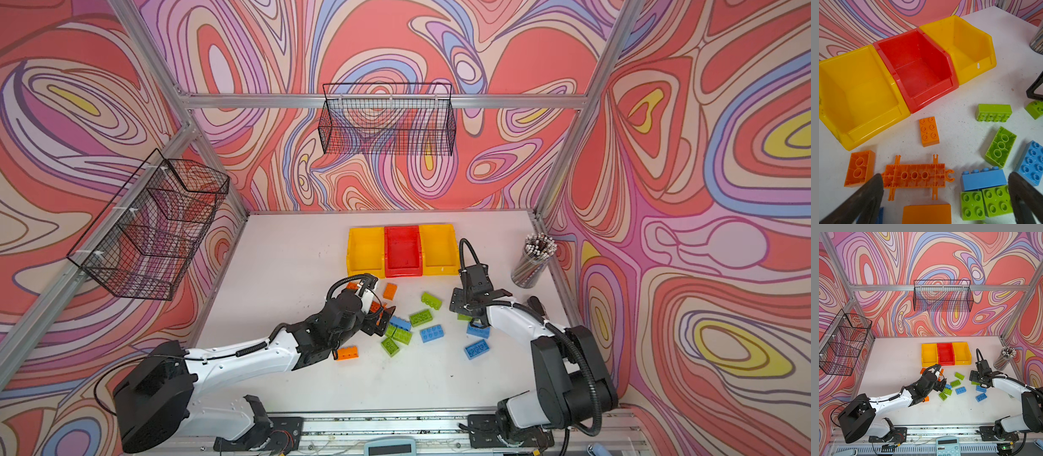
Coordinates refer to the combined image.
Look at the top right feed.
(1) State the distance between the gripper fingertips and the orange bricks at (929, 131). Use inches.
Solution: 5.8
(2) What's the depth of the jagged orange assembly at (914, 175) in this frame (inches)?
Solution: 7.9
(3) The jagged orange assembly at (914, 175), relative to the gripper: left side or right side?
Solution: left
